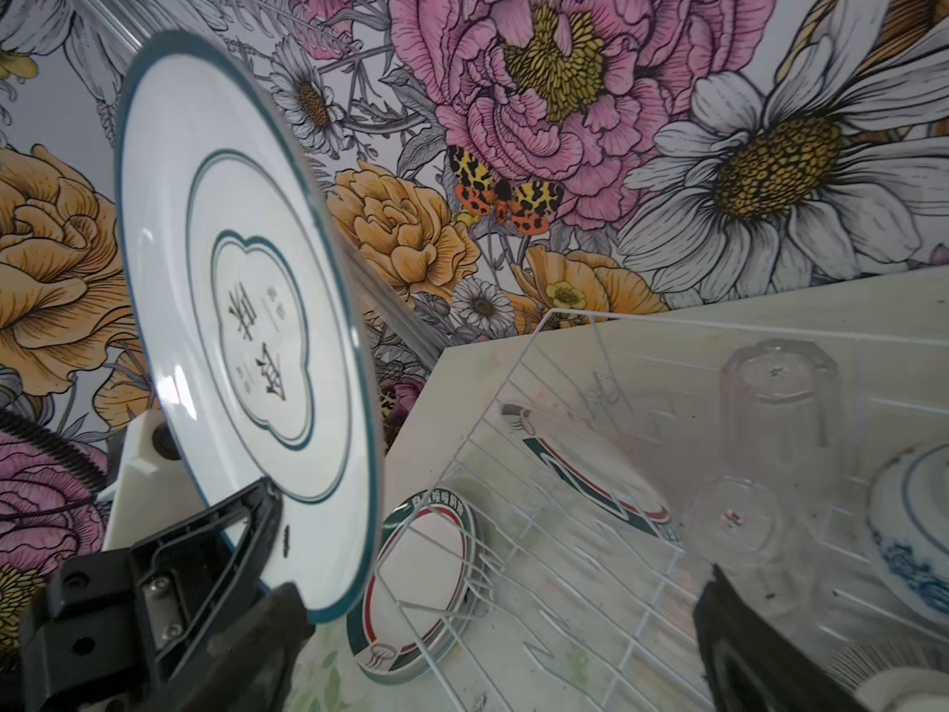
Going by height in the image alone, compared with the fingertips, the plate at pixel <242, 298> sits higher.
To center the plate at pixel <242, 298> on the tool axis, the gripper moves 9.3 centimetres left and 4.6 centimetres up.
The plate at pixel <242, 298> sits 13.3 centimetres from the gripper's fingertips.
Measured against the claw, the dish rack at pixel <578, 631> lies right.
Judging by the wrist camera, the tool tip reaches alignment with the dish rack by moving down.
